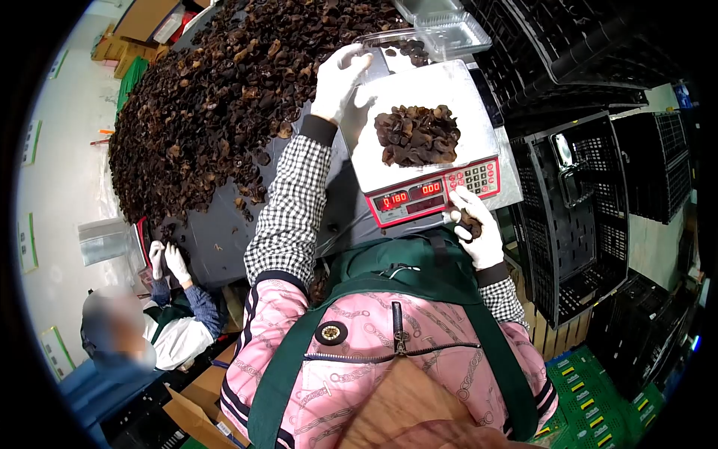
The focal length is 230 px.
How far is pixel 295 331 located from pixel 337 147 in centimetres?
44.1

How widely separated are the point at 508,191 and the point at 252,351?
1.949ft

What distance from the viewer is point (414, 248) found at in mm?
454

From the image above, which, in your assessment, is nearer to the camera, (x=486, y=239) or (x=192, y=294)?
(x=486, y=239)

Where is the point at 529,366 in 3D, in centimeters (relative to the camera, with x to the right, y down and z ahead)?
(17.1, 15.4, 15.7)

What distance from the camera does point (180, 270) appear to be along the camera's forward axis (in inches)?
25.52

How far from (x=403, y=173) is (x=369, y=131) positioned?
4.20 inches

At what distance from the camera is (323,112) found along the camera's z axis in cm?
30.9

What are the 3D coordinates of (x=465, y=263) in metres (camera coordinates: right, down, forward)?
(0.201, 0.087, 0.432)

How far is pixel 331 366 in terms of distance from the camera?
159 mm

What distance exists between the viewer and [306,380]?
0.15 m

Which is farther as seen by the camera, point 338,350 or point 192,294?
point 192,294

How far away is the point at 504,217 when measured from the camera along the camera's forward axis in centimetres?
111.0

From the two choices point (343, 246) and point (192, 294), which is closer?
point (343, 246)

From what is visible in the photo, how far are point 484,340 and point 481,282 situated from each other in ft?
0.70

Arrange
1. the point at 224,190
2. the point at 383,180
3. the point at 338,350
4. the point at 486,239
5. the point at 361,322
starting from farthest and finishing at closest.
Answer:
the point at 224,190
the point at 383,180
the point at 486,239
the point at 361,322
the point at 338,350

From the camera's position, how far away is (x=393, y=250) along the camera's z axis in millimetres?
457

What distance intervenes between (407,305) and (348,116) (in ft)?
1.35

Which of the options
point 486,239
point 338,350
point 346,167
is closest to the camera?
point 338,350

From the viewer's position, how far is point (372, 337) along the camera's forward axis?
7.96 inches

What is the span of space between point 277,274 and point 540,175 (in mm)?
571

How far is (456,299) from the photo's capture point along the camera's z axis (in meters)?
0.25

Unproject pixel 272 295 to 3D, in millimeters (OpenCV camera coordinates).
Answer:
(-114, 91, 253)
